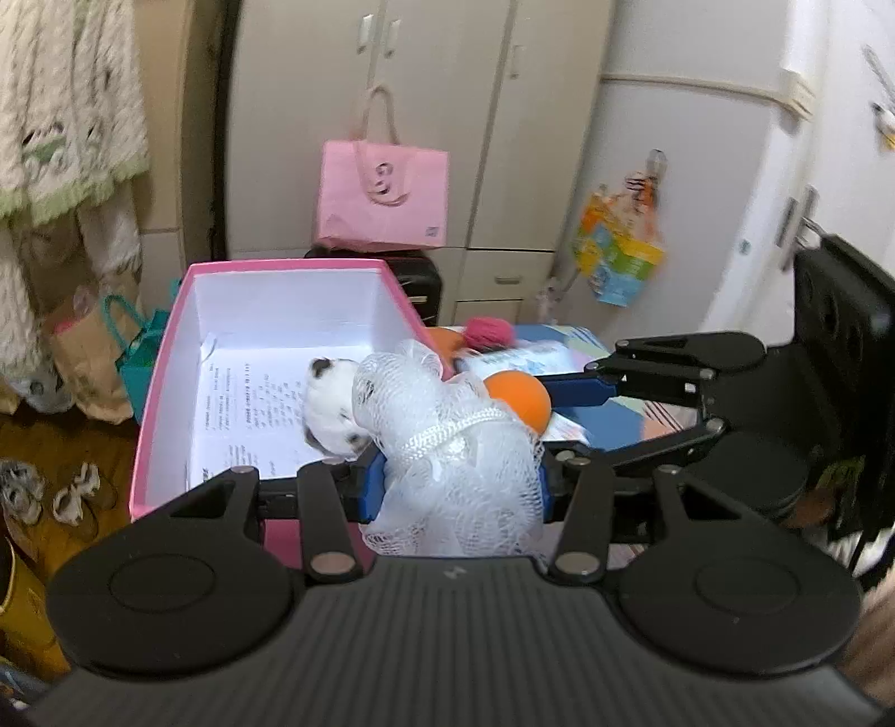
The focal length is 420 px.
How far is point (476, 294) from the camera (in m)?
1.379
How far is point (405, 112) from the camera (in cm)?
95.9
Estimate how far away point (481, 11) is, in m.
0.848
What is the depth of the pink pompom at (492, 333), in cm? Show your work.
Physical span: about 5.8 cm
Edge pixels: (463, 336), (514, 331)
Span in pixels = sqrt((514 - 463)^2 + (336 - 331)^2) = 51 px
Depth = focal length * physical span / span in pixels = 420 * 5.8 / 51 = 47.8 cm
